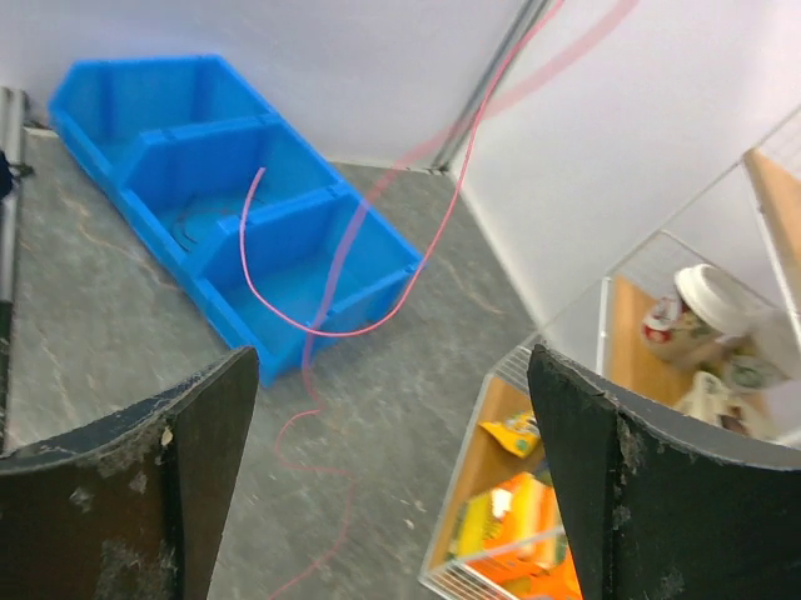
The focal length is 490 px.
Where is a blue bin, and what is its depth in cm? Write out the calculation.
Position in the image: (107, 103)
Edges: (65, 142), (225, 62)
Apparent size = √((225 - 65)² + (142 - 62)²) = 179 px
Actual size ≈ 24.6 cm
Depth = focal length · actual size / apparent size = 490 · 24.6 / 179 = 67.3 cm
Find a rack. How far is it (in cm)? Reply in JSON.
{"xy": [607, 334], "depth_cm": 46.2}
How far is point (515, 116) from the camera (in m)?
0.89
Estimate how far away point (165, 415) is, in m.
0.09
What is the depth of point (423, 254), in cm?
81.4
